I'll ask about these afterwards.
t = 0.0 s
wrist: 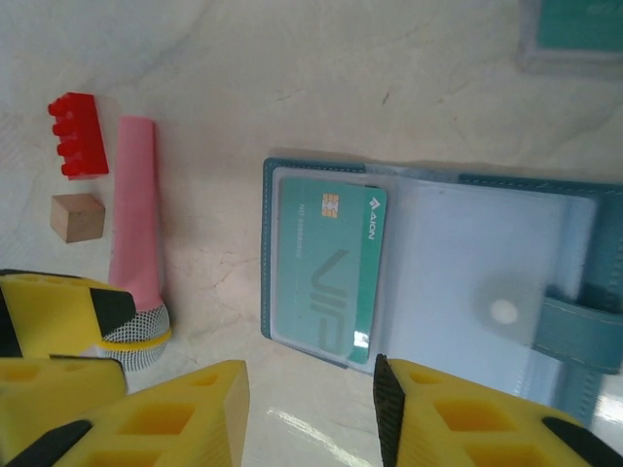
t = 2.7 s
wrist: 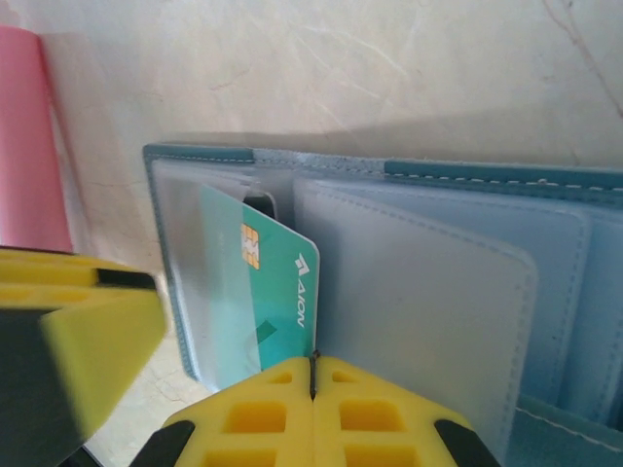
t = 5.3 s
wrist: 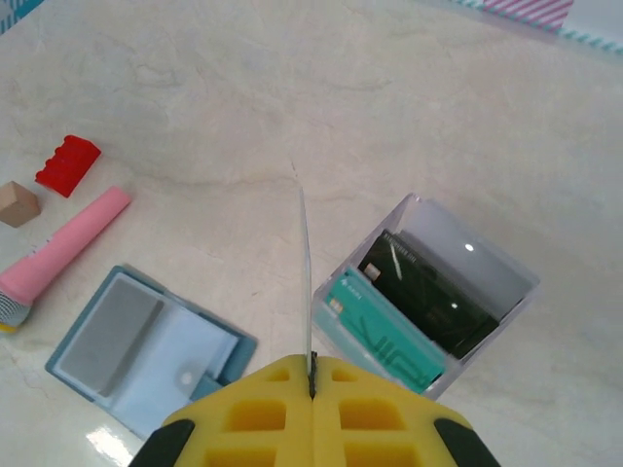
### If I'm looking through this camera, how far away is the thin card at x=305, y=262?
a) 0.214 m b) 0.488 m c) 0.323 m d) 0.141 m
c) 0.323 m

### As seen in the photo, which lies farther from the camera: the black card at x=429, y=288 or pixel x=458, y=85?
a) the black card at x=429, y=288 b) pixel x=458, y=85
b) pixel x=458, y=85

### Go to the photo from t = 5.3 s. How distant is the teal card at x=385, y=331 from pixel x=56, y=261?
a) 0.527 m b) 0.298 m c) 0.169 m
b) 0.298 m

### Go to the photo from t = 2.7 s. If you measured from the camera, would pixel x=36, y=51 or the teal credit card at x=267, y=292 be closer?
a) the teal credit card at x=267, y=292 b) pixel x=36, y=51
a) the teal credit card at x=267, y=292

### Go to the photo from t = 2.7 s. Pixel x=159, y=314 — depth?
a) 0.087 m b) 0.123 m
b) 0.123 m

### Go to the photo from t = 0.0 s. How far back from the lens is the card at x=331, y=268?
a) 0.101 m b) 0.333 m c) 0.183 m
c) 0.183 m

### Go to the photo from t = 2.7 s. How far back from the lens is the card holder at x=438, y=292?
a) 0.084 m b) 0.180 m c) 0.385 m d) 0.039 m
a) 0.084 m

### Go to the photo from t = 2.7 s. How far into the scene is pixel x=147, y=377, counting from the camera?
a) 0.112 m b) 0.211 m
b) 0.211 m

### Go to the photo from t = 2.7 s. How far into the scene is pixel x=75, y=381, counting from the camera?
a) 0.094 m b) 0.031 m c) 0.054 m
a) 0.094 m

